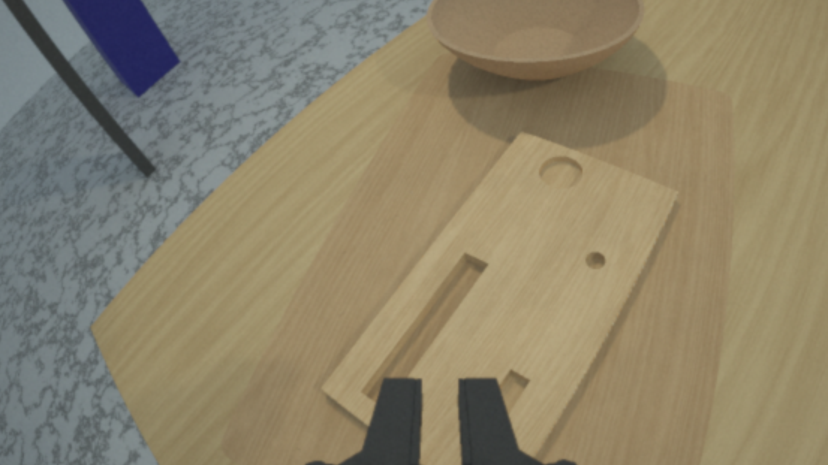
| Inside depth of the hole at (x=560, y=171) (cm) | 0.5 |
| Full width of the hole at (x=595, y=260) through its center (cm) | 1.2 |
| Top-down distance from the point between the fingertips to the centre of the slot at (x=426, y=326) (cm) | 7.3 |
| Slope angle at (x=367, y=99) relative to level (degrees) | 0 |
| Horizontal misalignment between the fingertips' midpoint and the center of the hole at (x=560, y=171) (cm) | 17.6 |
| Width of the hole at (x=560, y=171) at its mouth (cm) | 2.9 |
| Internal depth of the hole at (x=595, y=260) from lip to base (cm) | 0.7 |
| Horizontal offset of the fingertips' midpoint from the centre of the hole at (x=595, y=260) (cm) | 11.9 |
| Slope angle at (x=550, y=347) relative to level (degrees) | 0 |
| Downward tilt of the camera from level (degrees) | 52 |
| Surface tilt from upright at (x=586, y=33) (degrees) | 52 |
